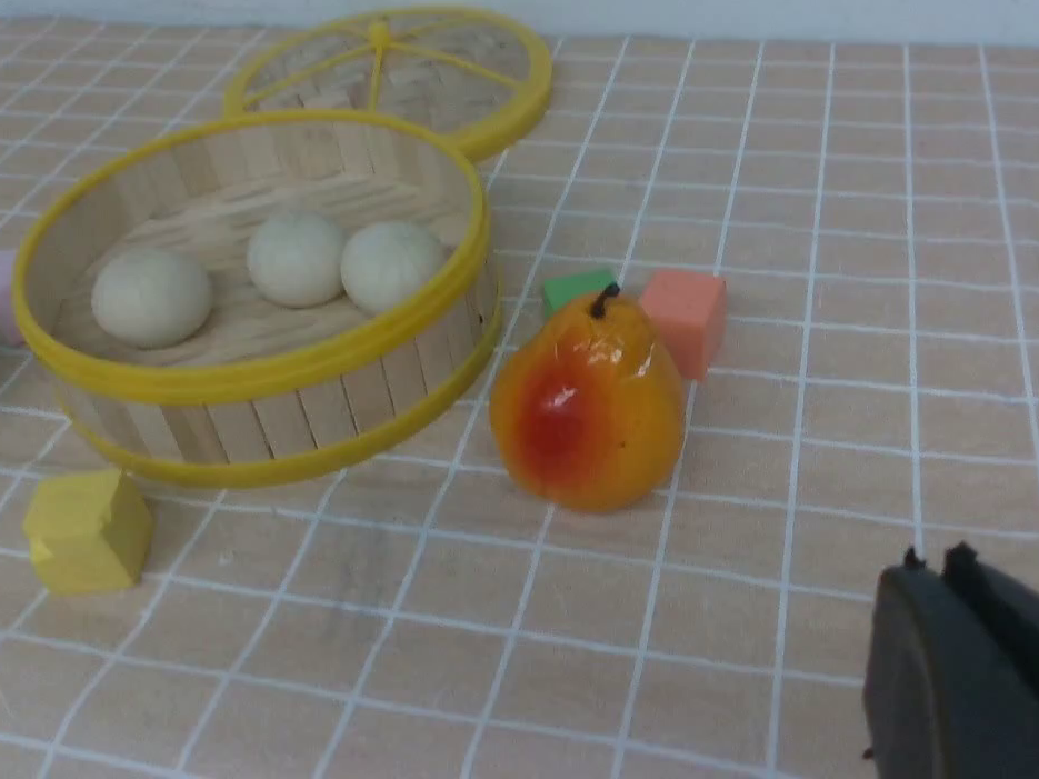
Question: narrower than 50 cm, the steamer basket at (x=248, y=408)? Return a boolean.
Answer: True

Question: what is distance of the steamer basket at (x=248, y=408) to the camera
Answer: About 41.8 cm

